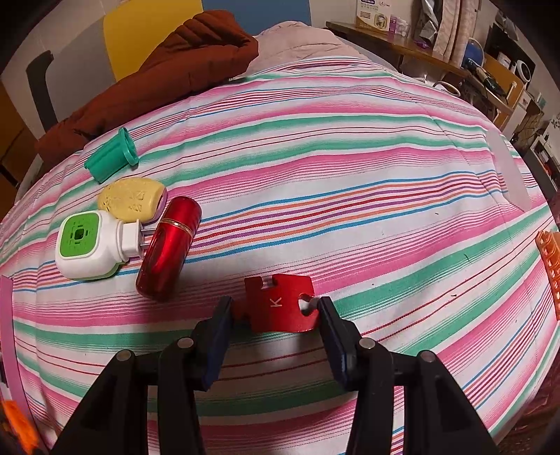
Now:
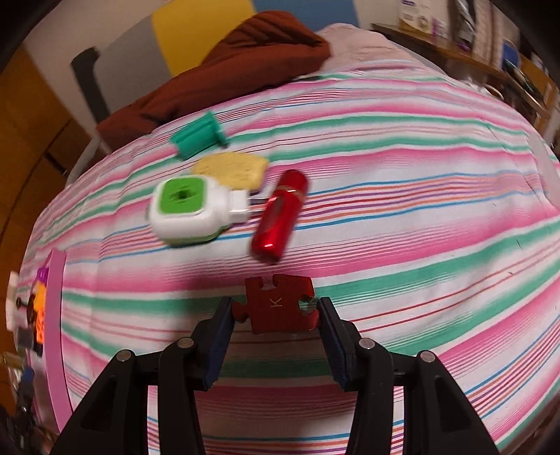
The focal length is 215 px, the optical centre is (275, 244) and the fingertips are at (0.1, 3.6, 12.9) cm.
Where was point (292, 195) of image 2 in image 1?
[175, 227]
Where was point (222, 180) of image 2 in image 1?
[118, 212]
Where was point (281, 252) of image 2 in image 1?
[168, 291]
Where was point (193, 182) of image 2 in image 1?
[88, 219]
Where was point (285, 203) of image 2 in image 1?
[168, 237]
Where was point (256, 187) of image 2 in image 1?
[148, 217]
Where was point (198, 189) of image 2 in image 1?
[93, 227]
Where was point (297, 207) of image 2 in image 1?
[184, 239]
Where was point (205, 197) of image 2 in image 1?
[99, 235]
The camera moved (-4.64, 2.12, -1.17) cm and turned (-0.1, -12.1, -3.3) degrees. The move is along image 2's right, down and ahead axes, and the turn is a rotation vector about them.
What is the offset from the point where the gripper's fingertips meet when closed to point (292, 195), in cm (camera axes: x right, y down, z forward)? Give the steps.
Same point in image 1: (175, 227)
Lens distortion: too large to triangulate
Estimated depth ≈ 15.1 cm
Right of the camera = (x − centre x) × depth / focal length = (292 − 275) × 15.1 / 215 = 1.2 cm
Down from the camera = (y − centre y) × depth / focal length = (195 − 244) × 15.1 / 215 = -3.4 cm
From the fingertips = (right, down, depth) − fingertips = (1.2, -3.4, 15.1) − (0.1, 3.6, 12.9) = (1.1, -7.0, 2.2) cm
Between the fingers? no
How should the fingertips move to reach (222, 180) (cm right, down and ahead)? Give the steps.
Same point in image 1: (118, 212)
Lens distortion: too large to triangulate
Estimated depth ≈ 17.2 cm
Right of the camera ≈ -4.4 cm
Down from the camera ≈ -5.4 cm
From the fingertips = (right, down, depth) − fingertips = (-4.4, -5.4, 17.2) − (0.1, 3.6, 12.9) = (-4.5, -9.0, 4.3) cm
Between the fingers? no
